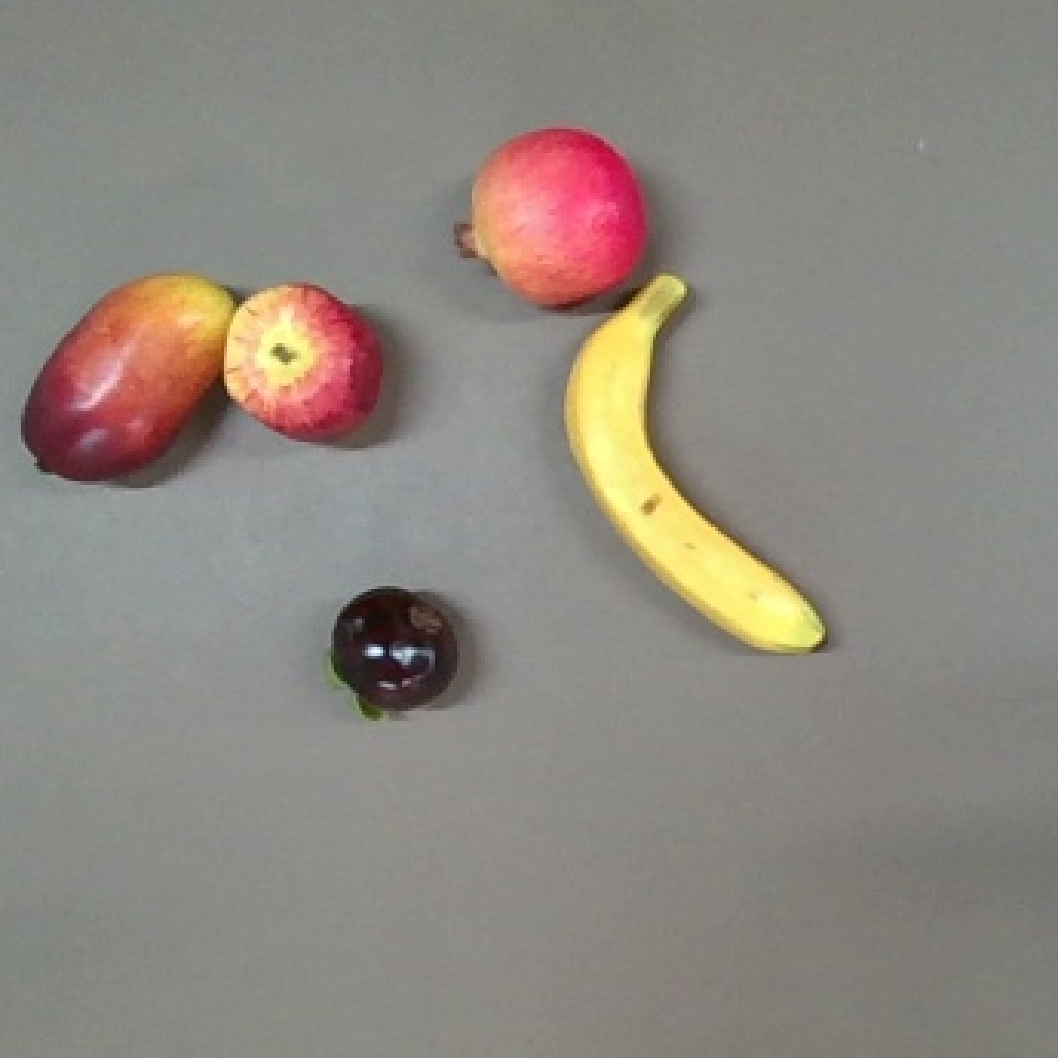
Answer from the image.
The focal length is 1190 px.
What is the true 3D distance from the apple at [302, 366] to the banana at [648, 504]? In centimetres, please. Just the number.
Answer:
16.8
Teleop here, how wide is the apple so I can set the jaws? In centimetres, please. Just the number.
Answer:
6.9
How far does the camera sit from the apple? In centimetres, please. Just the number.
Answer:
53.3
